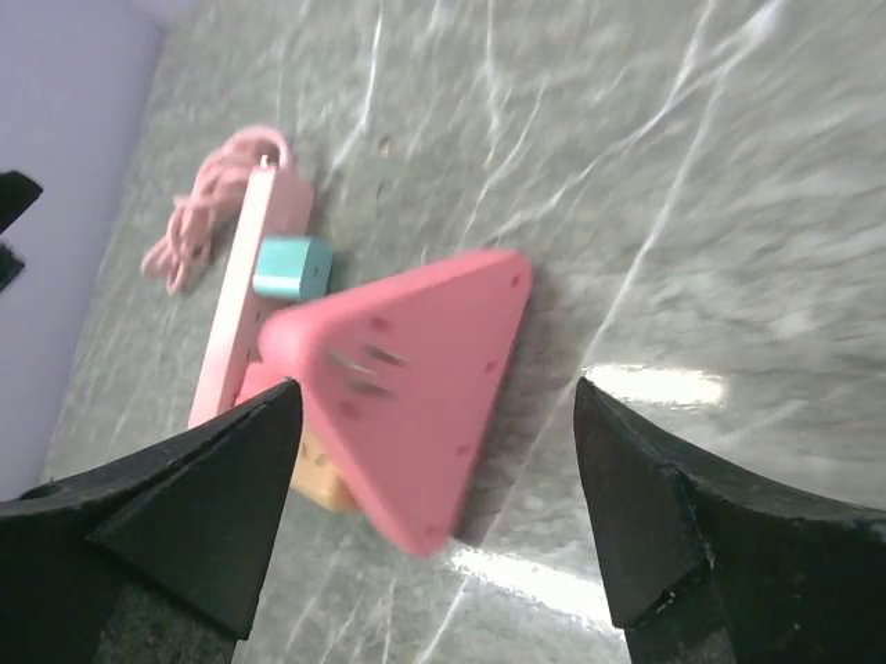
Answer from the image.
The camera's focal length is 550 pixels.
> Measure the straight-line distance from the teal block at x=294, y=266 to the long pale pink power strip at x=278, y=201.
About 6.1 cm
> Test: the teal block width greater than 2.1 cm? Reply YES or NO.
YES
